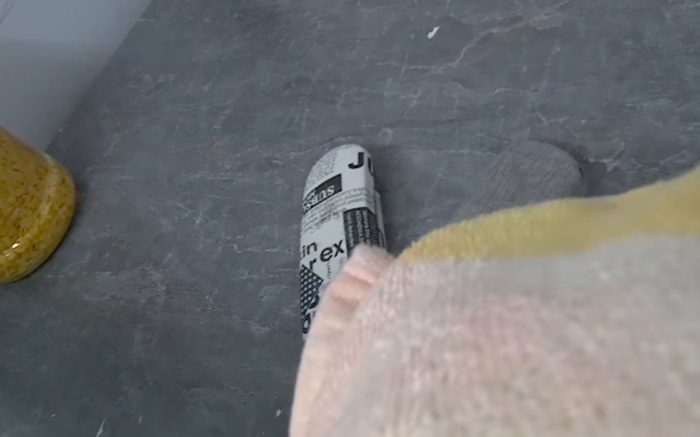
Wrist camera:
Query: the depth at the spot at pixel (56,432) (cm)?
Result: 41.7 cm
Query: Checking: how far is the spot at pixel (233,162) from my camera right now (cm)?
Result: 48.7 cm
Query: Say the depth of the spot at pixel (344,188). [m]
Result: 0.355 m
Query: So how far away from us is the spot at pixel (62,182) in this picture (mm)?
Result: 555 mm
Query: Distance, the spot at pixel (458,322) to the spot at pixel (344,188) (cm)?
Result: 29.3 cm
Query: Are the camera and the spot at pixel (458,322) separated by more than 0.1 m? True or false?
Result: false
